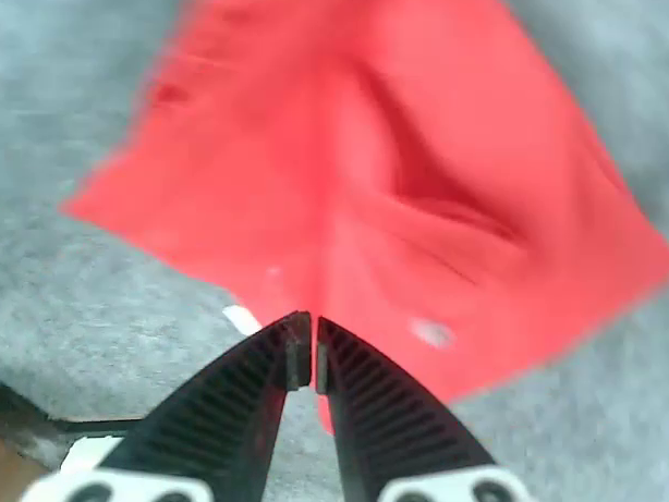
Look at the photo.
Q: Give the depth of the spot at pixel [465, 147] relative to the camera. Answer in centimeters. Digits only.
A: 16.7
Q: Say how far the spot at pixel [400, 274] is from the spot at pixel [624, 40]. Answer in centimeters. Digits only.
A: 10.8
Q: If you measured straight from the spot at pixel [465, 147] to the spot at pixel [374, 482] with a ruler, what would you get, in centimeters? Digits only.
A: 12.1
